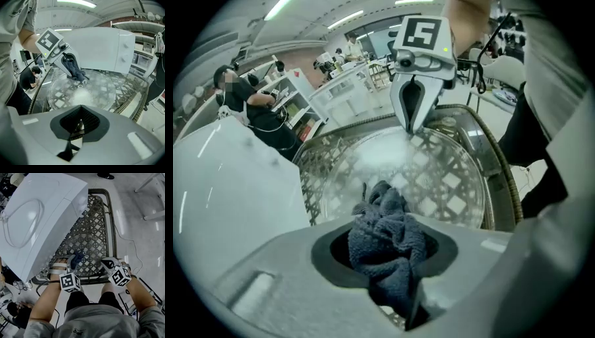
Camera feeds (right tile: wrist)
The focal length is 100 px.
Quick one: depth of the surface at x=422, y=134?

19.7 centimetres.

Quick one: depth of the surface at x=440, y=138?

17.7 centimetres.

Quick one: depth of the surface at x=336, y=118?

208.7 centimetres.

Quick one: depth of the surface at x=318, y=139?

34.7 centimetres.

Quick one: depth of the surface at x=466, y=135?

16.1 centimetres.

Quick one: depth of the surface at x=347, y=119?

187.3 centimetres.

